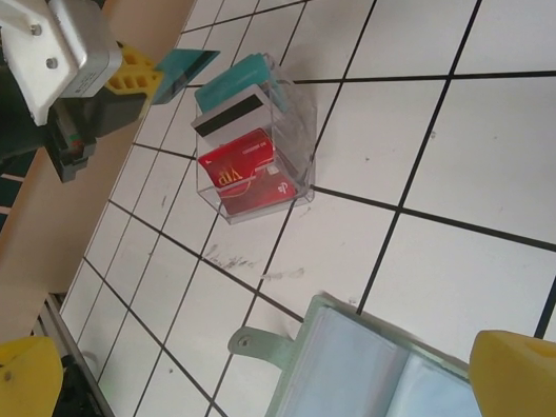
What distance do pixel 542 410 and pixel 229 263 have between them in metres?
0.333

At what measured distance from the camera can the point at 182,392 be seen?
1.248 ft

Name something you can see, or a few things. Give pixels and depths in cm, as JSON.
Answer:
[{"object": "teal card", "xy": [187, 63], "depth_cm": 31.9}]

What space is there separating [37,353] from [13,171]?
666 mm

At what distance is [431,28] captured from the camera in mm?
318

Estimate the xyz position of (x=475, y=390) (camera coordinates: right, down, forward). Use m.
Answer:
(0.044, 0.040, 0.095)

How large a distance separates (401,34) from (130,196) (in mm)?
430

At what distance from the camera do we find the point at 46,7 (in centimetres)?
20.3

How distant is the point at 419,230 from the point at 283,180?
12.0cm

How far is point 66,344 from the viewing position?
57.5 centimetres

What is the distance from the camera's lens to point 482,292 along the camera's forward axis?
235 mm

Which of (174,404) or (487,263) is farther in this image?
(174,404)

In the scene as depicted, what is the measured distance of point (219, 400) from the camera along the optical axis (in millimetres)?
344

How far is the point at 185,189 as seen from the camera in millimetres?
496

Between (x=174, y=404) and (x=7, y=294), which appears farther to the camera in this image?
(x=7, y=294)

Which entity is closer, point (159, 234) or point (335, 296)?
point (335, 296)

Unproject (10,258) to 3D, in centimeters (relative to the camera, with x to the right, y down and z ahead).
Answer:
(-44.1, 8.3, 65.7)

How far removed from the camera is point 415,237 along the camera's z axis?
27.3 centimetres
